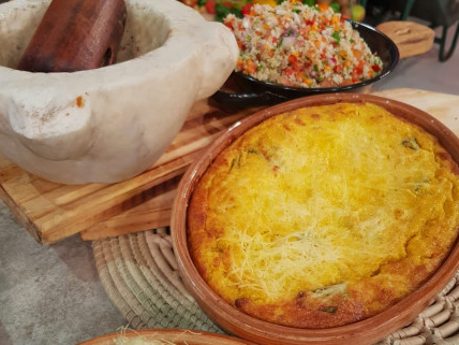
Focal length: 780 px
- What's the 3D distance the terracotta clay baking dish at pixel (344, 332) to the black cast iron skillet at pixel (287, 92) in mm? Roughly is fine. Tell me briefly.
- approx 334 millimeters
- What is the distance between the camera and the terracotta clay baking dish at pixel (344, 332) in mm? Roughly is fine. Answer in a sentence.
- The camera is 658 millimeters from the terracotta clay baking dish at pixel (344, 332).
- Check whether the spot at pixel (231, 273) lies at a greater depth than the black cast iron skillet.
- No.
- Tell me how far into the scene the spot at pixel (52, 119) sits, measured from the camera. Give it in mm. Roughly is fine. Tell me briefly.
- 670 millimeters from the camera.
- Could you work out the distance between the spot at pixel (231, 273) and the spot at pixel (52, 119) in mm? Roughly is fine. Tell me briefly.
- Straight line: 206 millimeters.
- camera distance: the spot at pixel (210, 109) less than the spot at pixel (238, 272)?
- No.
